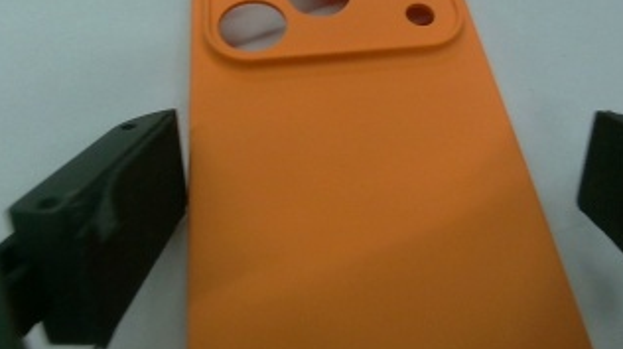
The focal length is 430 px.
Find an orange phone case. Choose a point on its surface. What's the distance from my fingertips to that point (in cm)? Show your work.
Where the fingertips would meet: pixel (376, 146), depth ≈ 11.2 cm
Orange phone case: pixel (353, 172), depth ≈ 9.3 cm
Forward = object depth - fingertip depth = 9.3 - 11.2 = -1.9 cm
Right of the fingertips ≈ -0.7 cm
Down from the fingertips ≈ 0.4 cm
Distance = √(forward² + right² + down²) = √((-1.9)² + (-0.7)² + 0.4²) = 2.1 cm
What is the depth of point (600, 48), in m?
0.128
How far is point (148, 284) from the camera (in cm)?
9.0
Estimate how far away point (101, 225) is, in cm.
6.1
